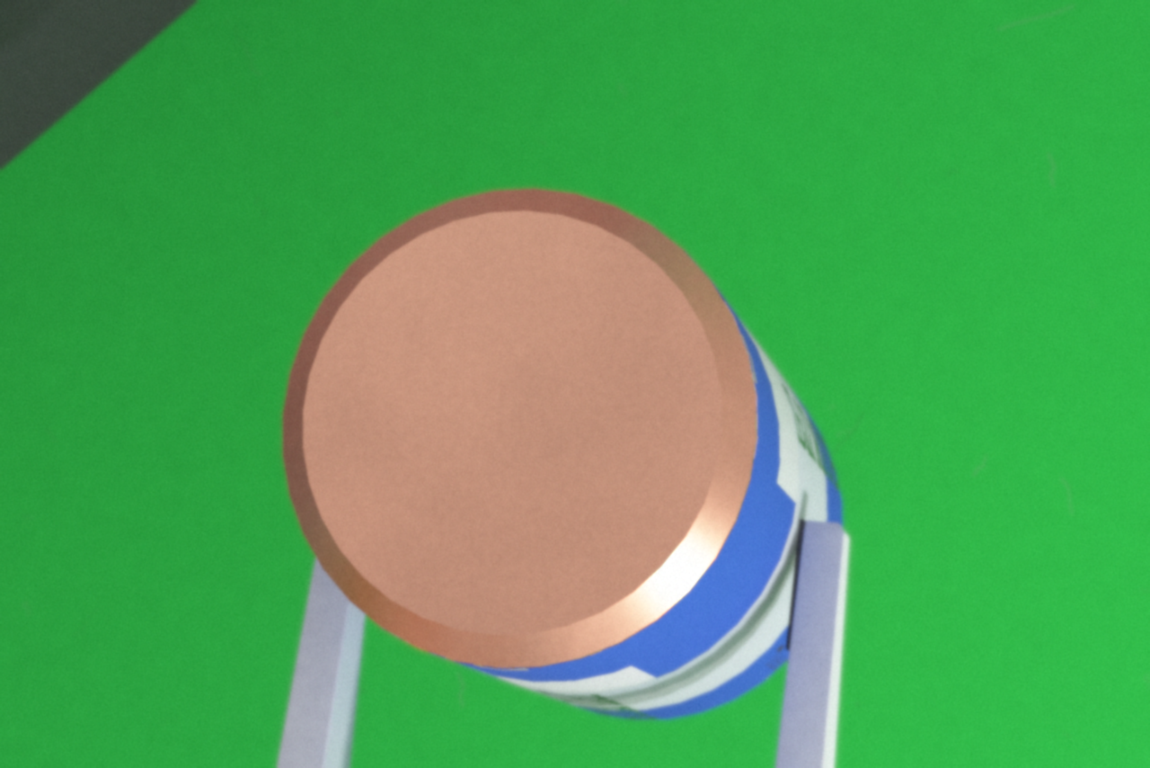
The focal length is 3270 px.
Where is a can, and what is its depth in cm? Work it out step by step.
Position in the image: (554, 456)
Edge pixels: (484, 672), (648, 224)
Span in pixels = √((648 - 484)² + (672 - 224)²) = 477 px
Real span ≈ 6.5 cm
Depth = focal length × real span / span in pixels = 3270 × 6.5 / 477 = 44.6 cm
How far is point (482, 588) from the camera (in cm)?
43.8
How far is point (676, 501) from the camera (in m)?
0.435
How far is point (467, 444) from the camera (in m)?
0.442
